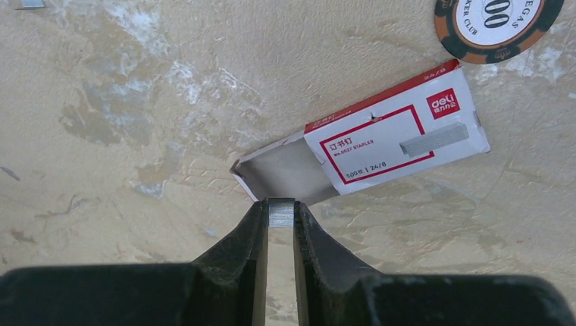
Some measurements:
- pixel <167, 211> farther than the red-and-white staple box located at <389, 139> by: 7.4 cm
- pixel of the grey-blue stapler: grey-blue stapler not visible
